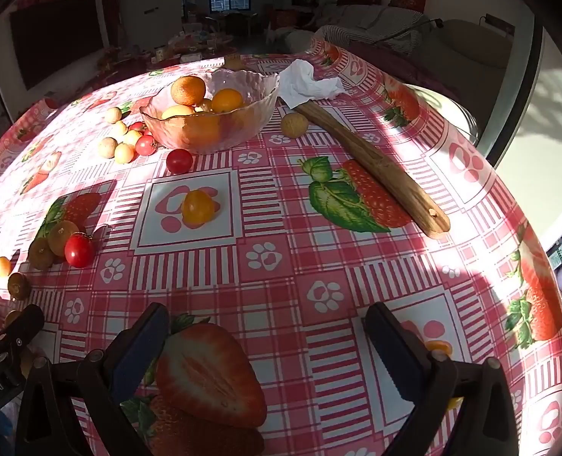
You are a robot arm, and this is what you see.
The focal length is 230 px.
Q: which is deeper point (171, 153) or point (373, 54)
A: point (373, 54)
Q: I'm wondering how far point (366, 264) is from point (381, 194). Give it in millimetres.
A: around 65 millimetres
Q: Please report the distance between the lens and point (198, 56). Give it in millimetres.
A: around 1219 millimetres
Q: which one is more distant point (381, 194) or point (366, 264)
A: point (381, 194)
Q: Can you tell me whether point (365, 192) or point (120, 397) is closer to the camera?
A: point (120, 397)
